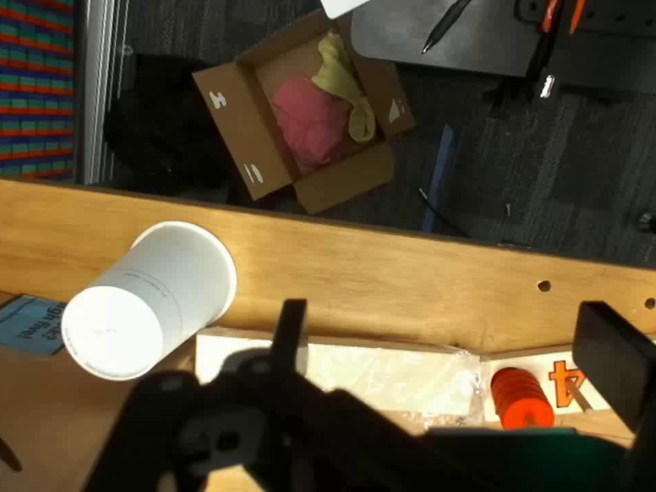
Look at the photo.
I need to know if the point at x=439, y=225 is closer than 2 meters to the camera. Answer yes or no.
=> Yes.
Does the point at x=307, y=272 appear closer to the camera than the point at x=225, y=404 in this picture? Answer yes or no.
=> No.
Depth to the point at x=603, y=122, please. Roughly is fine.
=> 1.19 meters.
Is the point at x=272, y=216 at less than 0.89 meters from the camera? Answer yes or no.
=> Yes.
